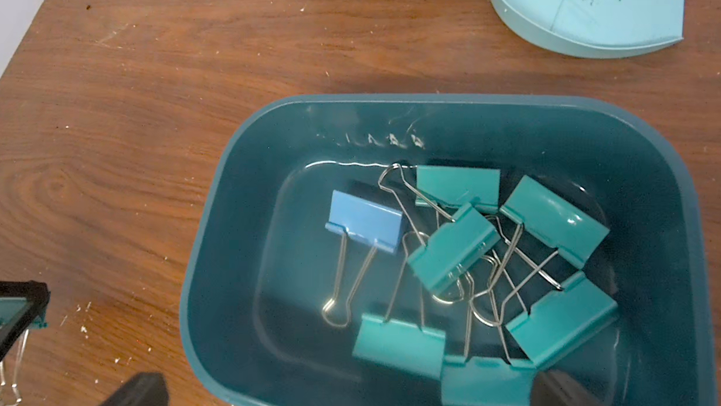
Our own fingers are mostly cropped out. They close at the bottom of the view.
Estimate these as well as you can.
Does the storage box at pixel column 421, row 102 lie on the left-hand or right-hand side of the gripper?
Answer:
Right
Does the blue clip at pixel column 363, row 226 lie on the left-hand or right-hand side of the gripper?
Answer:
Right
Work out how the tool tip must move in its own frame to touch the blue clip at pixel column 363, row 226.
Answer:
0.024 m right, 0.061 m down, 0.158 m forward
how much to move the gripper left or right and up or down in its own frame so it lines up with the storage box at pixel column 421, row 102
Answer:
0.053 m right, 0.020 m up
